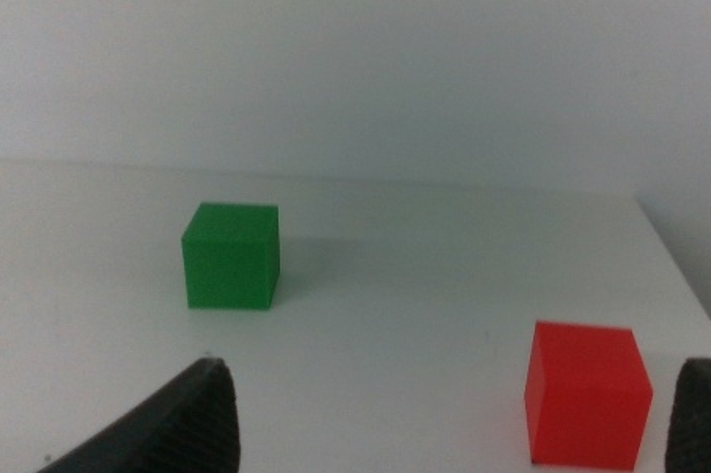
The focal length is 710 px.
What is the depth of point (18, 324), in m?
0.408
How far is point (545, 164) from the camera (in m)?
0.654
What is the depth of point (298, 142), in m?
0.628
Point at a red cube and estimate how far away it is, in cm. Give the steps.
Location: (589, 395)
Edges: (581, 467), (594, 325)
Apparent span = sqrt((594 - 581)**2 + (467 - 325)**2) = 143 px
True span ~ 7.0 cm
Depth = focal length * true span / apparent span = 710 * 7.0 / 143 = 34.8 cm
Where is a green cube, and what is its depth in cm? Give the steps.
Location: (232, 258)
Edges: (231, 203), (231, 308)
Apparent span = 308 - 203 = 105 px
True span ~ 6.9 cm
Depth = focal length * true span / apparent span = 710 * 6.9 / 105 = 46.7 cm
